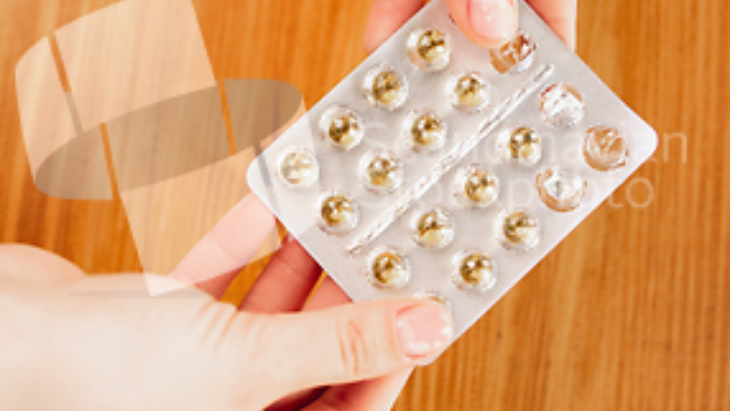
Q: I need the width of the blister pack of pills at pixel <447, 164>.
A) 28.0 cm B) 8.3 cm C) 15.3 cm
A: B
